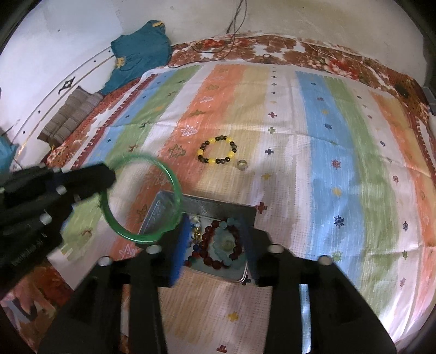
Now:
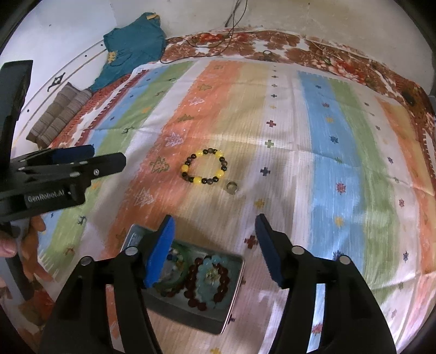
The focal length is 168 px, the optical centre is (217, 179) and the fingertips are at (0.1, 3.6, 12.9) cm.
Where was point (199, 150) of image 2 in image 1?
[212, 137]
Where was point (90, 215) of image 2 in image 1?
[110, 198]
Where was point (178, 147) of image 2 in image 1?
[192, 136]
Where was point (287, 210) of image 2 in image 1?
[290, 181]
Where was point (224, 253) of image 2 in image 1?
[238, 216]
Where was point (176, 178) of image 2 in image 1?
[193, 160]
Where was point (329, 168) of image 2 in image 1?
[325, 148]
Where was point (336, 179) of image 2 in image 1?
[331, 157]
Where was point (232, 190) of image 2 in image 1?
[242, 167]
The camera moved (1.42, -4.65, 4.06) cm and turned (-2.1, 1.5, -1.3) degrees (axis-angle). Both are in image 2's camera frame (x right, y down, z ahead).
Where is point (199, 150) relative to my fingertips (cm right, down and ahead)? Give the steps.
Same point in image 1: (212, 137)
Lens distortion: small
Without the rotation = (212, 137) rotated by (2.1, -1.5, 1.3) degrees = (209, 130)
Shift in y = 130 - 150 = -20 px
Pixels from centre = 130 - 179 = -49 px
Depth = (focal length * move down - pixels from centre * move ahead) / shift = (168 * (-4.65) - (-49) * 4.06) / (-20) = (-781.2 - (-198.94)) / (-20) = -582.26 / (-20) = 29.1 cm
Right of the camera = (x - centre x) * depth / focal length = (199 - 217) * 29.1 / 168 = -3.1 cm
Down from the camera = (y - centre y) * depth / focal length = (150 - 179) * 29.1 / 168 = -5.0 cm
Offset = (right, down, depth) - fingertips = (-3.1, -5.0, 29.1) - (0.1, 3.6, 12.9) = (-3.2, -8.6, 16.2) cm
Is that point where the fingertips would close? no
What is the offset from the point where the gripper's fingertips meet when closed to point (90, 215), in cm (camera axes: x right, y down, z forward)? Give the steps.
Same point in image 1: (110, 198)
Lens distortion: too large to triangulate
Estimated depth: about 23.8 cm
Right of the camera: about -23.3 cm
Down from the camera: about 6.7 cm
Offset = (right, down, depth) - fingertips = (-23.3, 6.7, 23.8) - (0.1, 3.6, 12.9) = (-23.4, 3.1, 10.9) cm
Is that point where the fingertips would close? no
